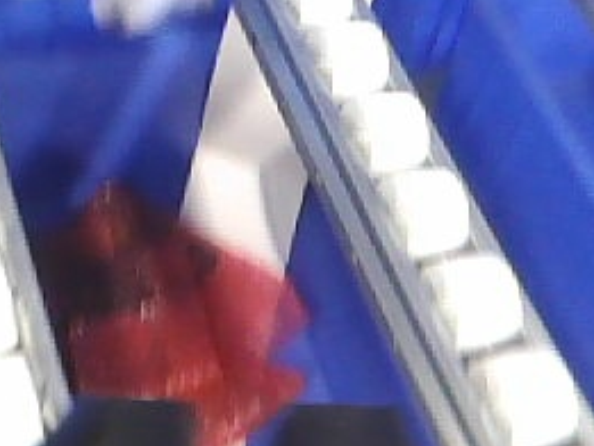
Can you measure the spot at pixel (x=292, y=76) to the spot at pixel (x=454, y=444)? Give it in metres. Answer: 0.150 m
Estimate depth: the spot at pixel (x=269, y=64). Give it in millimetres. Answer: 437 mm
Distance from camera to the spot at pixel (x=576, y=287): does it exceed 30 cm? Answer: Yes
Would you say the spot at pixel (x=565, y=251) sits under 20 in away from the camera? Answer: No
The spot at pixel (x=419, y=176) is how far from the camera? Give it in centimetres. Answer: 40.7 cm
